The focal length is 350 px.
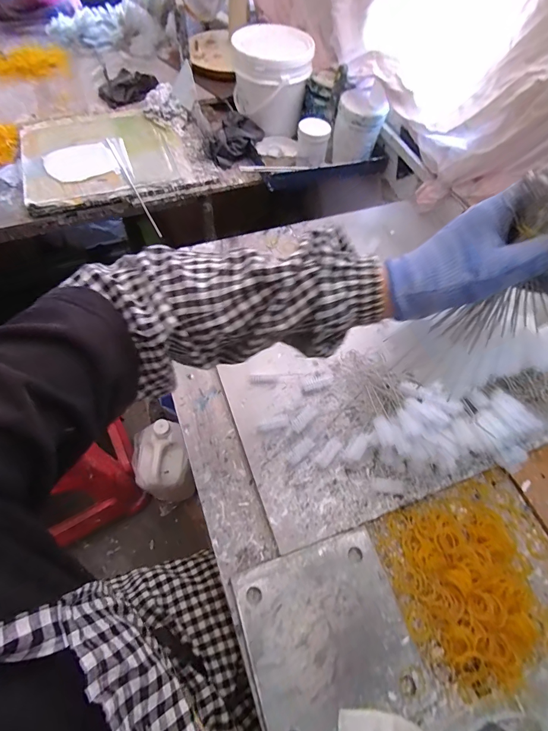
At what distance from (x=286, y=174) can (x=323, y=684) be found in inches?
37.56

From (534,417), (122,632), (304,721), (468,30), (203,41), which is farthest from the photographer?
(203,41)

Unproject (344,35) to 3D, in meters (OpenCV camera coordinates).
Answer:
(0.175, -0.820, 0.881)

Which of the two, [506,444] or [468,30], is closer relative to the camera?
[506,444]

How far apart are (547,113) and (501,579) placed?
648 millimetres

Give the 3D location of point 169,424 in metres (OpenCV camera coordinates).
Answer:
(-0.299, 0.167, 1.008)

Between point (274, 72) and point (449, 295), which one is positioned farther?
point (274, 72)

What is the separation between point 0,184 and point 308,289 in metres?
0.993

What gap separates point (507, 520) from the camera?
0.510 metres

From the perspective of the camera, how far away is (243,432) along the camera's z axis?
537 millimetres

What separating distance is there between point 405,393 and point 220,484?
0.303 m

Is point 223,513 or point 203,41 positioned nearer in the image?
point 223,513

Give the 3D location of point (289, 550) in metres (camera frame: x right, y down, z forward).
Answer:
(0.021, 0.244, 0.469)

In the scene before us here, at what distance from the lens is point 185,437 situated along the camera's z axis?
549 millimetres

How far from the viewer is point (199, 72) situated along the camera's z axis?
3.587ft

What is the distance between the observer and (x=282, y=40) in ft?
3.007

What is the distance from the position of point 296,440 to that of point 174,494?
795 mm

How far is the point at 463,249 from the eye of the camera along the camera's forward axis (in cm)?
25.1

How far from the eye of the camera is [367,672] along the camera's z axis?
0.411m

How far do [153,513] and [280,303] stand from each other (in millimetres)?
1095

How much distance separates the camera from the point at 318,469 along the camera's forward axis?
52.0cm

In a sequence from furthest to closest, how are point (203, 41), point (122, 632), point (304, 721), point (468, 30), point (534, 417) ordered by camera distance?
point (203, 41) > point (468, 30) > point (534, 417) > point (304, 721) > point (122, 632)

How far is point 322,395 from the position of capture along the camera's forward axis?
0.580 meters
